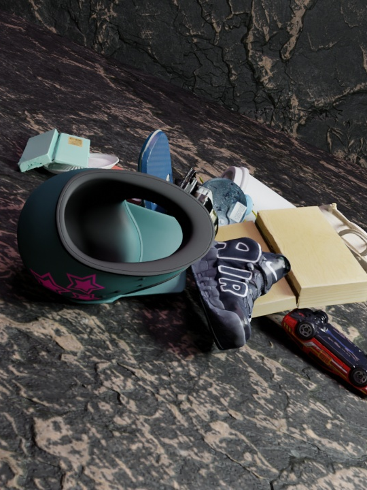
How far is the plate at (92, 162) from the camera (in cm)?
128.4
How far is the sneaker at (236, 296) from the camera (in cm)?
94.7
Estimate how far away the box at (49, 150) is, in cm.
127.9
